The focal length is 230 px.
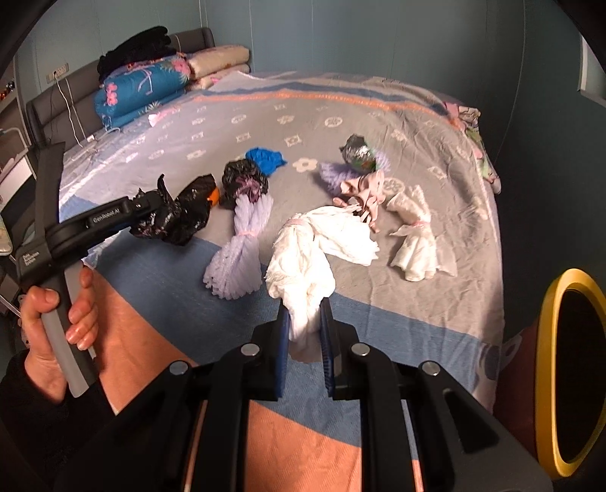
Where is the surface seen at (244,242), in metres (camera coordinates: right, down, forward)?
(-0.064, -0.003, 0.244)

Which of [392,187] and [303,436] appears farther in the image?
[392,187]

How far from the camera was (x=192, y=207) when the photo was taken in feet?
0.70

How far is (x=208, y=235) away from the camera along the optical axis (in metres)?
0.30

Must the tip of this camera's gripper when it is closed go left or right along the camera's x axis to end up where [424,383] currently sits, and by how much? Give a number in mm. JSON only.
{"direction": "right", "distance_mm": 36}

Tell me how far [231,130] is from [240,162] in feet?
0.99

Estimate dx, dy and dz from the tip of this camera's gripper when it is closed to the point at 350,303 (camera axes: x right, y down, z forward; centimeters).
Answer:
(4.5, 2.2, 9.4)

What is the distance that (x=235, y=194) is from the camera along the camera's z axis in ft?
1.03

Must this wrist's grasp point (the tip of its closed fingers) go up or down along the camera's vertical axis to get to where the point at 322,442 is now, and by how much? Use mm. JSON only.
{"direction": "down", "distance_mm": 121}

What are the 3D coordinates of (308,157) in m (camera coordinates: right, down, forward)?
(0.007, -0.169, 0.427)

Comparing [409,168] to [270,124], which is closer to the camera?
[409,168]

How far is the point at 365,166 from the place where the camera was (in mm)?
307

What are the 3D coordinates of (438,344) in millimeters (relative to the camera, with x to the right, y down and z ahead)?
(129, 95, 181)

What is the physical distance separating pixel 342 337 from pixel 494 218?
0.41m

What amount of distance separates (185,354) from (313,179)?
12.52 inches

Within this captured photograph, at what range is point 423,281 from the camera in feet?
0.77

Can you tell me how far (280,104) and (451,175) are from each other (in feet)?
1.80

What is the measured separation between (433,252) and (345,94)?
66.3 centimetres

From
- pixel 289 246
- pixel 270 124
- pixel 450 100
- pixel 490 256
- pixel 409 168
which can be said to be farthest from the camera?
pixel 450 100

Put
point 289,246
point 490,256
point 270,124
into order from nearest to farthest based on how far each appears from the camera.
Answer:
point 289,246 < point 490,256 < point 270,124

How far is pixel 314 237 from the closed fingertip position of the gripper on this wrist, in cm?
4.8

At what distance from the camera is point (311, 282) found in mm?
129

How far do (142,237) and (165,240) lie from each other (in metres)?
0.04

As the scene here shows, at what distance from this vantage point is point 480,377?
0.15 m

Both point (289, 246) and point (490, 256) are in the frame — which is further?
point (490, 256)

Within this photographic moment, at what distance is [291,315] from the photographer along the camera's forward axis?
0.367ft

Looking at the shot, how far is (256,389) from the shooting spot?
0.06m
